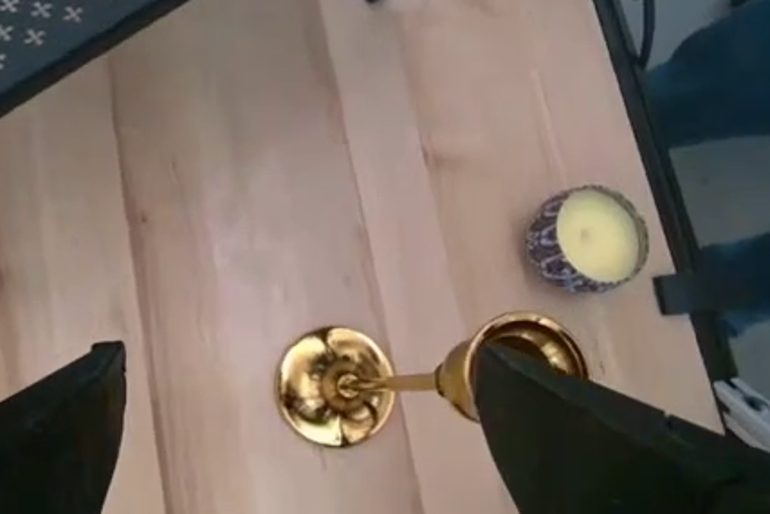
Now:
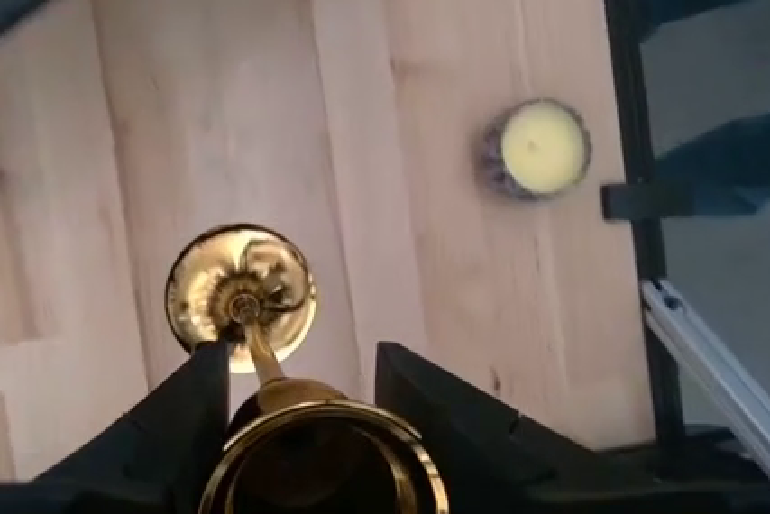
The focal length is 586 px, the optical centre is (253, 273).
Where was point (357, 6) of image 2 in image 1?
[385, 98]
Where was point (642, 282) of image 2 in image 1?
[714, 381]
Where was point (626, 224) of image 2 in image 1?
[685, 318]
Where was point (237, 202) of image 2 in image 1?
[269, 299]
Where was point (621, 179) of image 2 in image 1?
[671, 270]
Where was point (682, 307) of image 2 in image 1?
[767, 407]
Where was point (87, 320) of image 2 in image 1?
hidden
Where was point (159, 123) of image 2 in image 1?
[181, 215]
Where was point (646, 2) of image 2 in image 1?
[662, 97]
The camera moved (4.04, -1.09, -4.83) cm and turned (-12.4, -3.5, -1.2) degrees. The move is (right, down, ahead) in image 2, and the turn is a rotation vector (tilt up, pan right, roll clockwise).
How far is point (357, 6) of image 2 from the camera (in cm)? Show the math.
In image 1: (385, 98)
Lens distortion: small
Without the rotation = (385, 98) rotated by (12.4, 3.5, 1.2) degrees = (444, -53)
Parallax in x = 444 − 357 = 87 px
Pixels from centre = 444 − 253 = 191 px
Depth = (focal length × move right − pixels from centre × move ahead) ÷ parallax = (586 × 4.04 − 191 × (-4.83)) ÷ 87 = (2367.44 − (-922.53)) ÷ 87 = 3289.97 ÷ 87 = 37.8 cm
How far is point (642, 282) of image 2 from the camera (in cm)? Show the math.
In image 1: (714, 381)
Lens distortion: small
Without the rotation = (714, 381) rotated by (12.4, 3.5, 1.2) degrees = (764, 265)
Parallax in x = 764 − 642 = 122 px
Pixels from centre = 764 − 253 = 511 px
Depth = (focal length × move right − pixels from centre × move ahead) ÷ parallax = (586 × 4.04 − 511 × (-4.83)) ÷ 122 = (2367.44 − (-2468.13)) ÷ 122 = 4835.57 ÷ 122 = 39.6 cm
